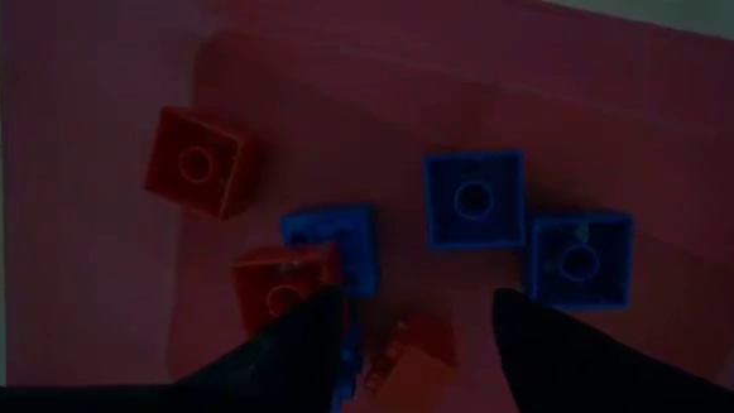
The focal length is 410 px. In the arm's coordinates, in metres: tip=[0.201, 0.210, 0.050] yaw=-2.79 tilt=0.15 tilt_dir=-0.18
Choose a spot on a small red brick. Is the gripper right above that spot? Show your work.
Small red brick: pixel (406, 347)
Spot straight below the gripper: (429, 235)
Error right in the image ≈ -0.006 m
Error up in the image ≈ -0.031 m
Image right, in the arm's axes = (cos(yaw), sin(yaw)) = (cos(-2.79), sin(-2.79)) = (-0.939, -0.344)
Image up, in the arm's axes = (-sin(yaw), cos(yaw)) = (0.344, -0.939)
Move = error right × image right + error up × image up = -0.006 × (-0.939, -0.344) + (-0.031) × (0.344, -0.939) = (-0.005, 0.031) m
Target = tip + move = (0.201, 0.210) + (-0.005, 0.031) = (0.196, 0.241) m
Distance to move = √((-0.005)² + 0.031²) = 0.031 m
Lined up (within 0.02 m)? 0.031 ≥ 0.02, so no
